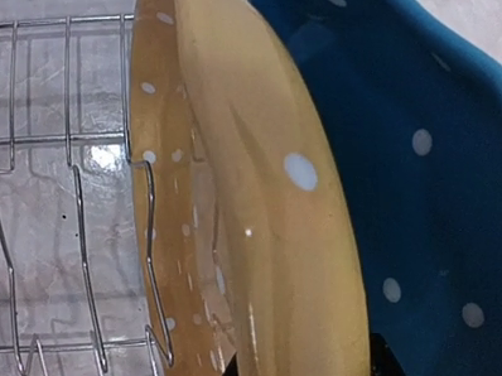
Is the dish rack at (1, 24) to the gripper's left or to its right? left
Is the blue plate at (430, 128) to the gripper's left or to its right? right
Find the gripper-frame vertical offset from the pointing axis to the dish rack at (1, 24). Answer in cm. up by 5.0 cm
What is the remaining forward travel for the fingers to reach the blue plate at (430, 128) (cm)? 3.4 cm
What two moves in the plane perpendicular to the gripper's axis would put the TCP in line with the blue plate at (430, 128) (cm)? right by 3.0 cm / up by 4.1 cm
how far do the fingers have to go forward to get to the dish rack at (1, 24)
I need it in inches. 6.2 in
